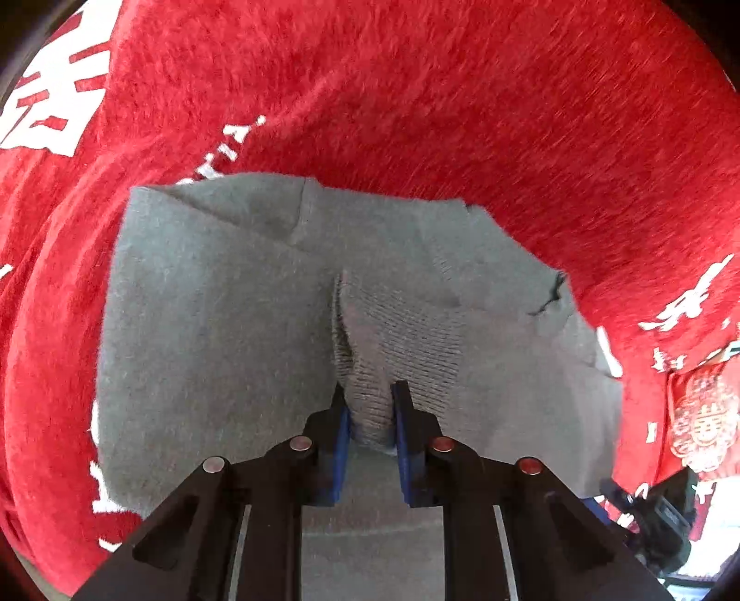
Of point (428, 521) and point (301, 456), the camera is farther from point (428, 521).
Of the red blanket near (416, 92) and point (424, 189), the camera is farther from point (424, 189).
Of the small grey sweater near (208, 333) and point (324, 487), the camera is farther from the small grey sweater near (208, 333).
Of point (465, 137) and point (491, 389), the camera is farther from point (491, 389).
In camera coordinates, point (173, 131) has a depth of fourteen centimetres.
